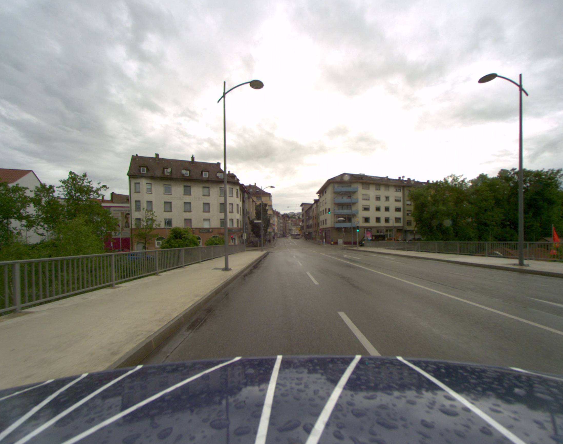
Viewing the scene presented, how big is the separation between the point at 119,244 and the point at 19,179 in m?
17.3

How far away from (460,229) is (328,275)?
149ft

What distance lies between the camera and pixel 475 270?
1292cm

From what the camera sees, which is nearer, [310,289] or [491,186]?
[310,289]

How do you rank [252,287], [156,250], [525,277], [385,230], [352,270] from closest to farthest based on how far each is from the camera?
[252,287] < [525,277] < [352,270] < [156,250] < [385,230]

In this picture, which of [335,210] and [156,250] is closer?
[156,250]

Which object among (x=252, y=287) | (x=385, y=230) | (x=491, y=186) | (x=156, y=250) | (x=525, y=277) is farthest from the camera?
(x=385, y=230)

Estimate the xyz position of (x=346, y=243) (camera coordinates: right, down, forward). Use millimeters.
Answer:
(16520, 5515, 59650)

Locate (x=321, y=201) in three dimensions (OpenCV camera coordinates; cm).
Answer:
(1260, -617, 7439)

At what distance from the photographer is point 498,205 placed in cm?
5571

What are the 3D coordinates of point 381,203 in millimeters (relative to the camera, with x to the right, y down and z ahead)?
(26744, -4914, 63264)

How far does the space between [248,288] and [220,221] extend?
39985 millimetres

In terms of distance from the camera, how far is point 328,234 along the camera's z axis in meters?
63.9

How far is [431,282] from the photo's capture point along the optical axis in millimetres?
10267

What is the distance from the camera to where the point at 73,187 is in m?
28.3

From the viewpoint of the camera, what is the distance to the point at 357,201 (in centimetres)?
6025

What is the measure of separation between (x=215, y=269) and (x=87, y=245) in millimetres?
7843

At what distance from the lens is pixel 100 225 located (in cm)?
2816

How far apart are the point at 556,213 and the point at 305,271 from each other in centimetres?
8230

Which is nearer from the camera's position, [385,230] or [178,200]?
[178,200]

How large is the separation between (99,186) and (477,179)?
70.9 m

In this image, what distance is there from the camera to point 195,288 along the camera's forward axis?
7325 mm

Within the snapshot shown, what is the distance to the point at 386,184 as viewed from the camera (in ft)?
208
